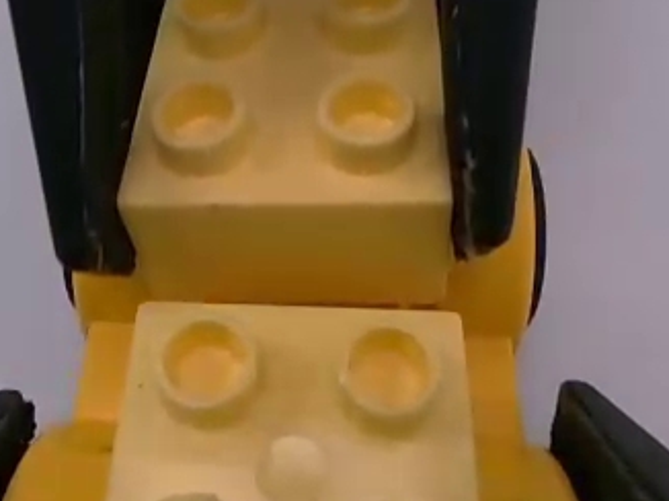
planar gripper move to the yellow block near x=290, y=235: Left: 0.000 m and up: 0.033 m
